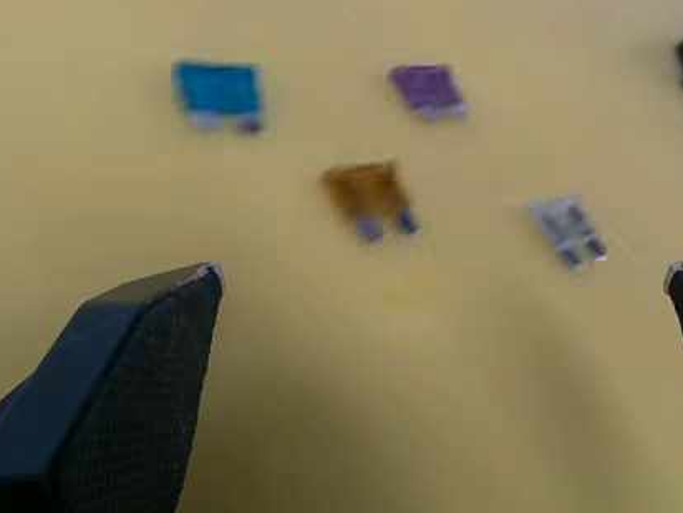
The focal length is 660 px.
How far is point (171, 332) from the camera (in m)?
0.080
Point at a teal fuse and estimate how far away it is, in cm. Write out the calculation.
Pixel: (219, 90)
Edge pixels: (176, 97), (261, 97)
Span in the image = 261 - 176 = 85 px
Real span: about 2.0 cm
Depth = focal length * real span / span in the image = 660 * 2.0 / 85 = 15.5 cm
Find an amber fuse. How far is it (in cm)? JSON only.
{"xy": [368, 190], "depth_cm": 15.5}
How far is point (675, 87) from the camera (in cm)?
25.8
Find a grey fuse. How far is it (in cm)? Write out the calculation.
Pixel: (567, 228)
Edge pixels: (552, 201), (584, 261)
Span in the image = sqrt((584 - 552)^2 + (261 - 201)^2) = 68 px
Real span: about 1.8 cm
Depth = focal length * real span / span in the image = 660 * 1.8 / 68 = 17.5 cm
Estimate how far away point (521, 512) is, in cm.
11.8
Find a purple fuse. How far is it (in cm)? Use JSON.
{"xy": [428, 90], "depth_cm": 19.0}
